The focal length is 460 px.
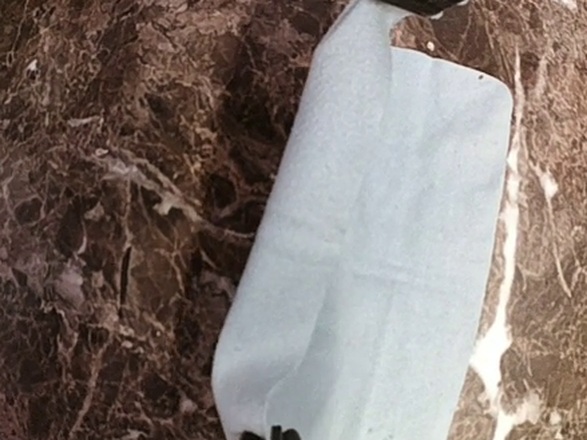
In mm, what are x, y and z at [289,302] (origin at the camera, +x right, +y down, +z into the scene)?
(-1, 20, 109)

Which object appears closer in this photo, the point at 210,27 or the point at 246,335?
the point at 246,335

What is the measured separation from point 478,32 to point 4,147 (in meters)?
0.168

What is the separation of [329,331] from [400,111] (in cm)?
7.0

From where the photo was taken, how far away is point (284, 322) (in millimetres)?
108

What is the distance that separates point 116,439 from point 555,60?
0.197 meters

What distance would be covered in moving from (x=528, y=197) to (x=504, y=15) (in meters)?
0.066

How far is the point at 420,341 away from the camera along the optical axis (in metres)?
0.132

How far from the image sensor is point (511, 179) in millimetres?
137

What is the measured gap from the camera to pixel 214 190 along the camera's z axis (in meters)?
0.134

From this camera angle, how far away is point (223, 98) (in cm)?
13.7

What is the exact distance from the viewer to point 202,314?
0.131 metres

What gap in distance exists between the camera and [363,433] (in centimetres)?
12.9

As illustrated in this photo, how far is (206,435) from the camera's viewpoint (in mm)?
128

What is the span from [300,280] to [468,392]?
0.070m

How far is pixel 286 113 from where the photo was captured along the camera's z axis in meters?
0.137

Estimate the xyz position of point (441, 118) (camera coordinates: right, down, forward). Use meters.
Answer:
(0.047, -0.032, 0.138)

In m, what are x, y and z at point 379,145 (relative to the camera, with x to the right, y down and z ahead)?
(0.026, -0.022, 0.136)

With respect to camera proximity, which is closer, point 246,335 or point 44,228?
point 246,335

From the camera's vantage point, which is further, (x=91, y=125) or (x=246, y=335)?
(x=91, y=125)

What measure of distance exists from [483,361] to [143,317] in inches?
4.15
